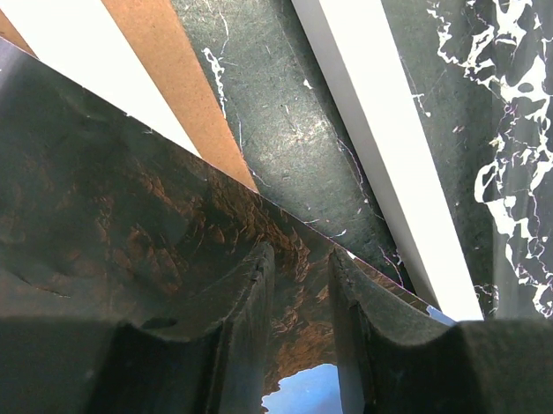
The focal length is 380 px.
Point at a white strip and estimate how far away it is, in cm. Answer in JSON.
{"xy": [341, 17], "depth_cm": 12.4}
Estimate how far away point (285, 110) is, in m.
0.15
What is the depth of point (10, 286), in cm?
13.5
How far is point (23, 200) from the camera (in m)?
0.13
